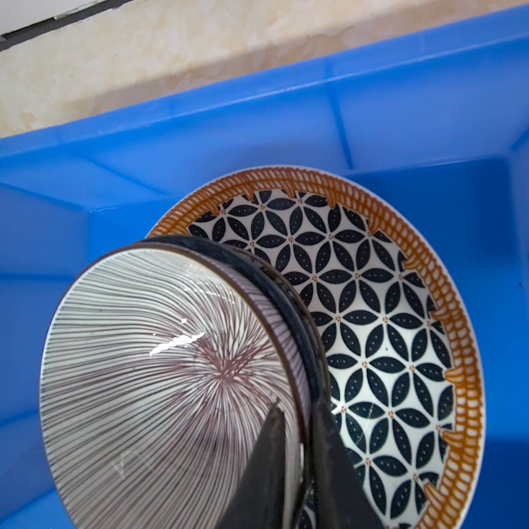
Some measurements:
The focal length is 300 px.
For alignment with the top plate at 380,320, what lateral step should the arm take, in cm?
Centering the tool tip on the top plate at 380,320 calls for a sideways translation of 4.7 cm right.
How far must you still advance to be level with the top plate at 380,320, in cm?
Depth-wise, along the approach, the top plate at 380,320 lies in front of the fingers by 6.6 cm.
